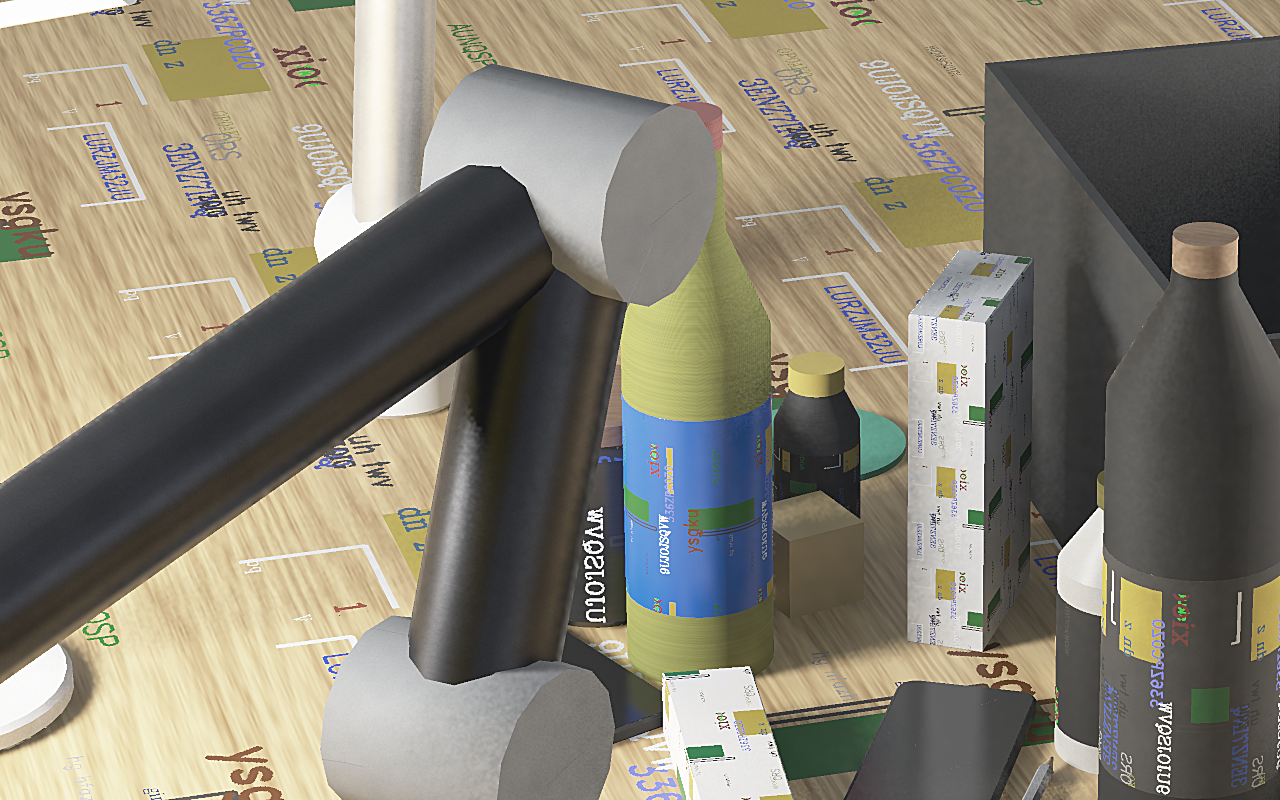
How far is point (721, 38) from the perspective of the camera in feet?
11.371

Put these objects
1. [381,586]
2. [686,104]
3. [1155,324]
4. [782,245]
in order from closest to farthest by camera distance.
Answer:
1. [1155,324]
2. [686,104]
3. [381,586]
4. [782,245]

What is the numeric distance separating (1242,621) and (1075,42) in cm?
114.1

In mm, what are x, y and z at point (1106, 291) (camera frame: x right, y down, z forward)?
(239, -56, 2595)

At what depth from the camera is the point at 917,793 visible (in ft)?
8.101

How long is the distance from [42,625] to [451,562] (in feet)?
0.652

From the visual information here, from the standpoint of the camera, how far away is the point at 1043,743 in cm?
253.1

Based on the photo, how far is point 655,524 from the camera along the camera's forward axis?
8.407ft

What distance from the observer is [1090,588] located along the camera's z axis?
8.074 feet

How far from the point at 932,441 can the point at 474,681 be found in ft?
1.502

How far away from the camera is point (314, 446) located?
2.134 m

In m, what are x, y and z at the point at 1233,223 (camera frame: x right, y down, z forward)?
(0.335, -0.100, 2.854)

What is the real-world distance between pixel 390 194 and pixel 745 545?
1.310 ft

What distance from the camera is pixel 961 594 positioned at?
2612 millimetres

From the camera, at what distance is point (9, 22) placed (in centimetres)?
237.5

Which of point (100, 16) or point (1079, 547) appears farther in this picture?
point (100, 16)

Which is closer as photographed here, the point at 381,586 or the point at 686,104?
the point at 686,104

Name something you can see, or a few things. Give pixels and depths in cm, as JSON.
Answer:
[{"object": "cube", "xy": [816, 555], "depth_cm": 265.5}]
